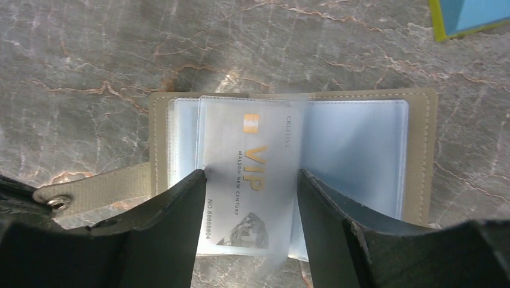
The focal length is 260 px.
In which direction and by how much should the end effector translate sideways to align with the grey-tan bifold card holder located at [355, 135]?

Roughly 56mm to the right for the grey-tan bifold card holder located at [355, 135].

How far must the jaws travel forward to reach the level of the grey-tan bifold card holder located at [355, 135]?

That'd be 11mm.

